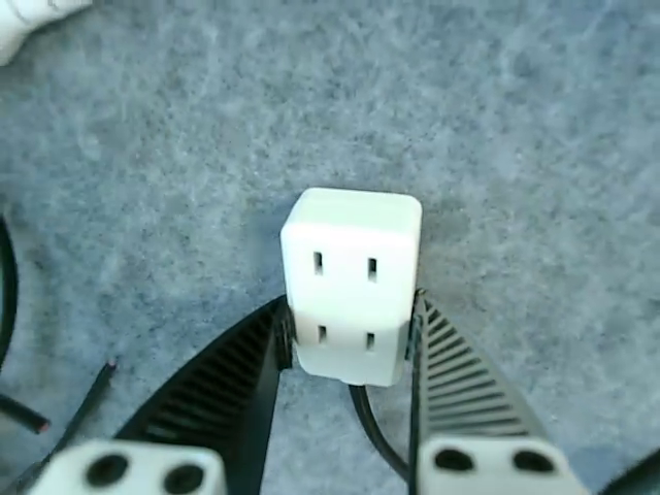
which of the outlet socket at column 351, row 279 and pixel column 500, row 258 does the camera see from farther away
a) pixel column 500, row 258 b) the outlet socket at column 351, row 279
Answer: a) pixel column 500, row 258
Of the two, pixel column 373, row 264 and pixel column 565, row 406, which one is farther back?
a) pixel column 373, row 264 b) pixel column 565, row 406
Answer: b) pixel column 565, row 406
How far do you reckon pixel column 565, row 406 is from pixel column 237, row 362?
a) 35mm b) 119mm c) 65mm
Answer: b) 119mm
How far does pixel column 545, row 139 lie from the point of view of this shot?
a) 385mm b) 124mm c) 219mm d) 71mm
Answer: b) 124mm
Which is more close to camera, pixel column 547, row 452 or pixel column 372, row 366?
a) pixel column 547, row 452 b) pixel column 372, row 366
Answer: a) pixel column 547, row 452
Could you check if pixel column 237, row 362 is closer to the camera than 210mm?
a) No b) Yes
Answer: b) Yes
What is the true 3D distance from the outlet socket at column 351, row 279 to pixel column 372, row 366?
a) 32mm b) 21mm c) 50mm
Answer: a) 32mm
